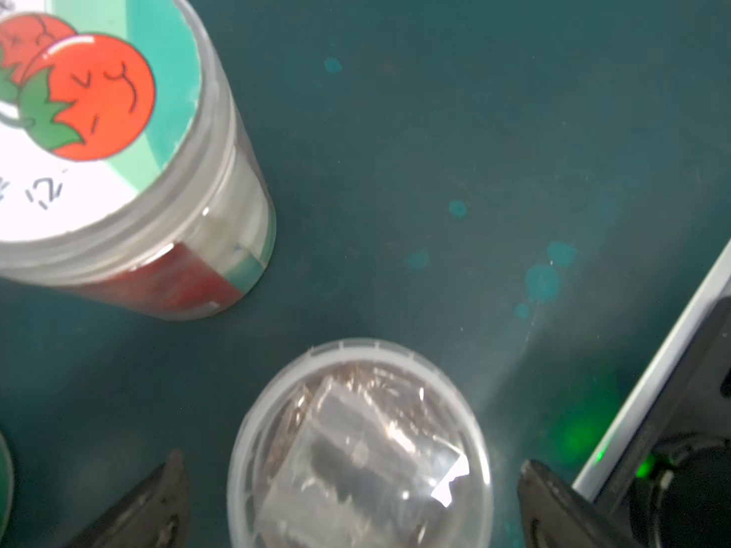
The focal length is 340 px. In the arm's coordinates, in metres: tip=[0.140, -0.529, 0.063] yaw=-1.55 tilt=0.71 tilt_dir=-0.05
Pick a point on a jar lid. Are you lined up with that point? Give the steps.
Jar lid: at (39, 98)
Where the gripper would land if it went straight down: (355, 478)
Error right in the image ≈ -0.075 m
Error up in the image ≈ 0.086 m
Image right, in the arm's axes = (cos(yaw), sin(yaw)) = (cos(-1.55), sin(-1.55)) = (0.021, -1.000)
Image up, in the arm's axes = (-sin(yaw), cos(yaw)) = (1.000, 0.021)
Move = error right × image right + error up × image up = -0.075 × (0.021, -1.000) + 0.086 × (1.000, 0.021) = (0.084, 0.077) m
New position = tip + move = (0.140, -0.529) + (0.084, 0.077) = (0.224, -0.452) m
Length of the move = √(0.084² + 0.077²) = 0.114 m
Lined up (within 0.02 m)? 0.114 ≥ 0.02, so no
